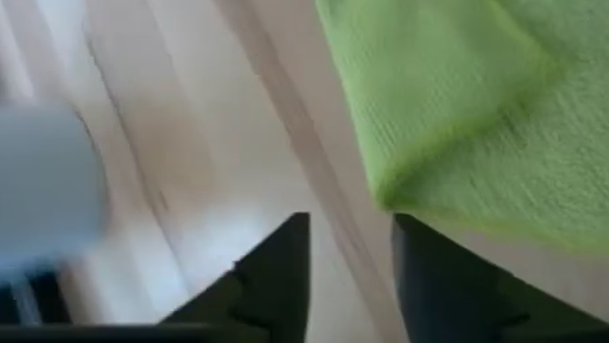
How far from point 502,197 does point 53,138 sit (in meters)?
0.226

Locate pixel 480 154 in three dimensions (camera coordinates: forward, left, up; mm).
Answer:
(136, -53, 5)

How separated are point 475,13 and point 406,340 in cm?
11.2

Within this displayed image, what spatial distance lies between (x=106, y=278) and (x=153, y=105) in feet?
0.391

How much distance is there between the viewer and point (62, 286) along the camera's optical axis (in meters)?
0.311

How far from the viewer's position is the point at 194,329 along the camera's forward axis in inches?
1.42

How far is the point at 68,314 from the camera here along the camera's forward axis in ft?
1.019

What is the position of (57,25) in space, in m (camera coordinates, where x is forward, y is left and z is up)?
(0.263, 0.146, 0.086)

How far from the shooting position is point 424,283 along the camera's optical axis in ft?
0.271

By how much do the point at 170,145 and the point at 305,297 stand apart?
14.8 centimetres

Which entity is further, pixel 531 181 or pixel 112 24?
pixel 112 24

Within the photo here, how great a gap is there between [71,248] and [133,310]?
2.03 inches

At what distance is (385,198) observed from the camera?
15.5cm

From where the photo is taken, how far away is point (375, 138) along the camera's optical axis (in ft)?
0.504

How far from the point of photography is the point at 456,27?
13.3 cm

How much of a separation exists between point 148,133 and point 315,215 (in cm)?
10.5

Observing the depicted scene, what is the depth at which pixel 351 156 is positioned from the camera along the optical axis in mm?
162

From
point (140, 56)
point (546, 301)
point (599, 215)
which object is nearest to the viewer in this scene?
point (546, 301)

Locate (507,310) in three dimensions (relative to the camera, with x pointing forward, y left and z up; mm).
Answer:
(62, -28, -19)

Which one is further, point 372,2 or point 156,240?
point 156,240

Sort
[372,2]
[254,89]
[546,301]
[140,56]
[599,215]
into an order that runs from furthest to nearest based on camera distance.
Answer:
[140,56] → [254,89] → [372,2] → [599,215] → [546,301]

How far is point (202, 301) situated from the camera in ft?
0.216

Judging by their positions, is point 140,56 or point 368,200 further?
point 140,56
